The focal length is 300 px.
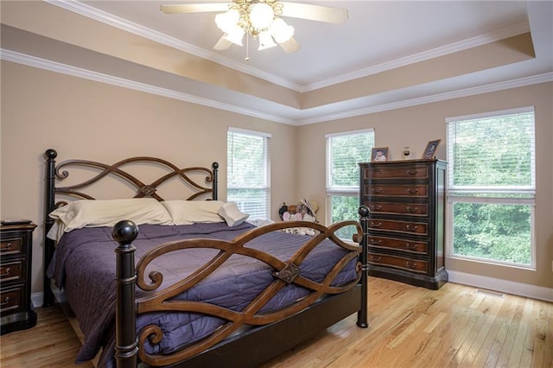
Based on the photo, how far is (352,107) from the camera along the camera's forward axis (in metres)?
4.48

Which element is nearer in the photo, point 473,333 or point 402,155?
point 473,333

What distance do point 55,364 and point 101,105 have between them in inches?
96.3

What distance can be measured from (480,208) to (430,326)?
184cm

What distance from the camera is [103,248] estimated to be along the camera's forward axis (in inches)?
82.1

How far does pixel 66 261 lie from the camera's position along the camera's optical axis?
2.25 m

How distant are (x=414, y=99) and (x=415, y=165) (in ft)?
3.39

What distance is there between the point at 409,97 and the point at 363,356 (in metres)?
3.22

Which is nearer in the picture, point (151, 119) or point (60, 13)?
point (60, 13)

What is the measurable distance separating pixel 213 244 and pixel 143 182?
247 cm

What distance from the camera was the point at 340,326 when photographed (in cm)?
256

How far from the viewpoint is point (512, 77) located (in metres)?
3.28

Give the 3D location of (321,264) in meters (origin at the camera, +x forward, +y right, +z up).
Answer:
(2.15, 0.33, -0.58)

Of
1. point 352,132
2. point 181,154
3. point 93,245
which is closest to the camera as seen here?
point 93,245

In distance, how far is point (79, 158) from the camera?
122 inches

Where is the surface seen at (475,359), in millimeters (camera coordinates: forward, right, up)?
(2088, 1392, -1229)

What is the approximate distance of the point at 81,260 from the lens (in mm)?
1952

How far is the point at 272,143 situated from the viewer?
200 inches

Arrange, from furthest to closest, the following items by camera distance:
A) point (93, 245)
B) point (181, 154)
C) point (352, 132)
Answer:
point (352, 132) → point (181, 154) → point (93, 245)

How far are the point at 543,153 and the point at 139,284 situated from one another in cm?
402

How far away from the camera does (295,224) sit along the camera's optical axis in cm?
194

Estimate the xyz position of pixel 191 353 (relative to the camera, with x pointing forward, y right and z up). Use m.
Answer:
(1.42, -0.41, -0.81)

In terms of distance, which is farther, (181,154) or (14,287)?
(181,154)
